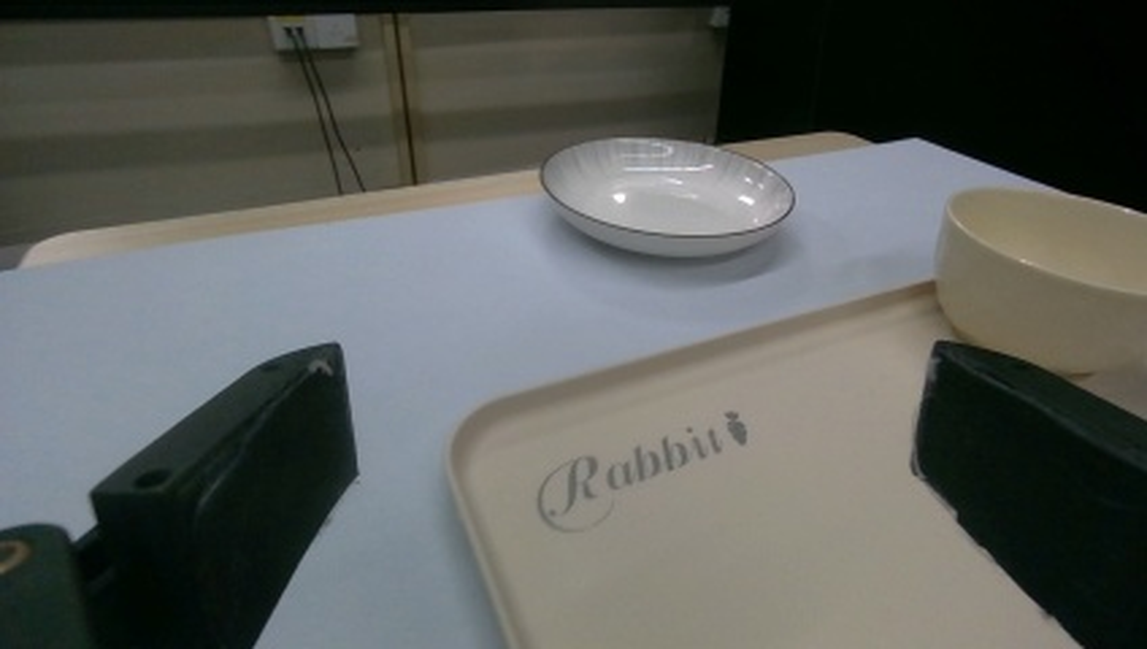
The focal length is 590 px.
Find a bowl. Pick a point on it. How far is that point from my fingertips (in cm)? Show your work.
Where the fingertips would meet: pixel (623, 363), depth: about 11.4 cm
Bowl: pixel (666, 196), depth: about 45.9 cm
Forward = object depth - fingertip depth = 45.9 - 11.4 = 34.5 cm
Right of the fingertips: about 6.3 cm
Down from the fingertips: about -10.8 cm
Total distance = sqrt(forward^2 + right^2 + down^2) = sqrt(34.5^2 + 6.3^2 + (-10.8)^2) = 36.7 cm
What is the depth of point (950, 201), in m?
0.315
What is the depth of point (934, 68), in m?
0.965
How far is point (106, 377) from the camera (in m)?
0.280
